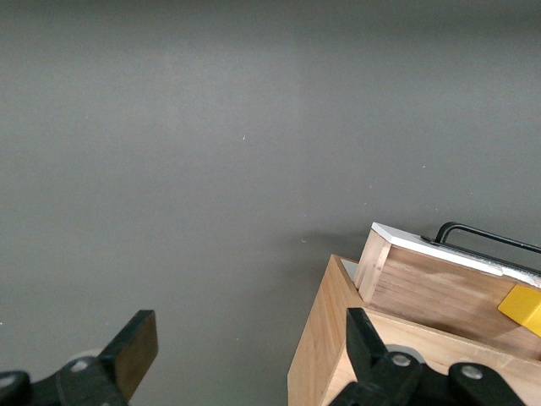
The actual distance between the surface at column 520, row 251 and the surface at column 326, row 354 is close to 406 mm.
In this image, the depth of the surface at column 314, row 174 is roughly 557 mm.
Comparing the surface at column 326, row 354 and the surface at column 520, row 251, the smaller distance from the camera belongs to the surface at column 326, row 354.
The distance between the camera and the surface at column 4, row 250 comes out to 595 mm.
